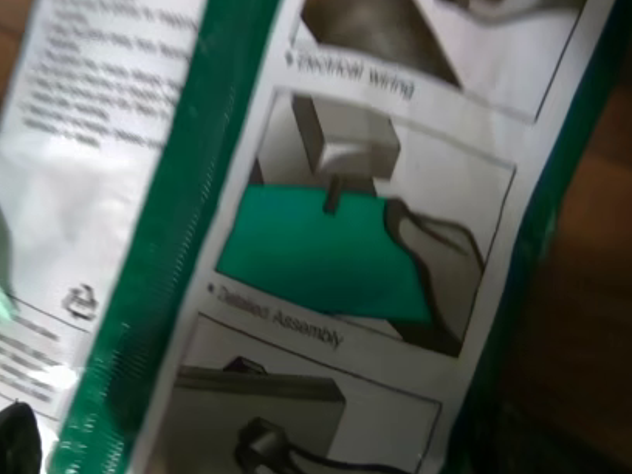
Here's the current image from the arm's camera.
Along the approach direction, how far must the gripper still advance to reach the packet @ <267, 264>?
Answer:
~18 millimeters.
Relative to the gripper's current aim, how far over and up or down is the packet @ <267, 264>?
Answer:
Right: 5 millimeters, then up: 29 millimeters.
